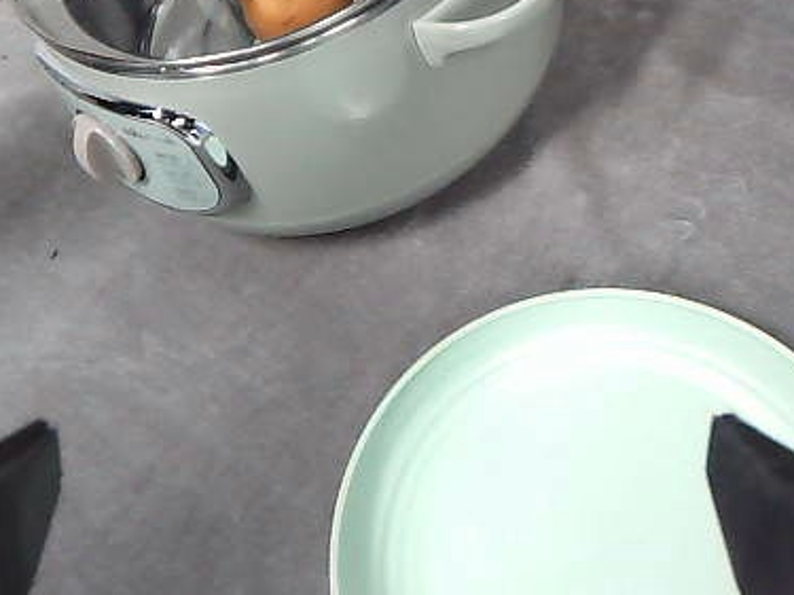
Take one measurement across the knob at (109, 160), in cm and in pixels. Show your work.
Physical span ≈ 3.5 cm
Edge pixels: (75, 126), (132, 183)
Span in pixels = √((132 - 75)² + (183 - 126)²) = 81 px
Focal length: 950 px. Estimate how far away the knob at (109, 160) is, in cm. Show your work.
Depth = focal length × physical span / span in pixels = 950 × 3.5 / 81 = 41.0 cm
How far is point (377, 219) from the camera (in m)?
0.45
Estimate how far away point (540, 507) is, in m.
0.37
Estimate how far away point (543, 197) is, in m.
0.45
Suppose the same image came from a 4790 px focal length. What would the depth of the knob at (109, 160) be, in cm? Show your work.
Depth = focal length × physical span / span in pixels = 4790 × 3.5 / 81 = 207.0 cm
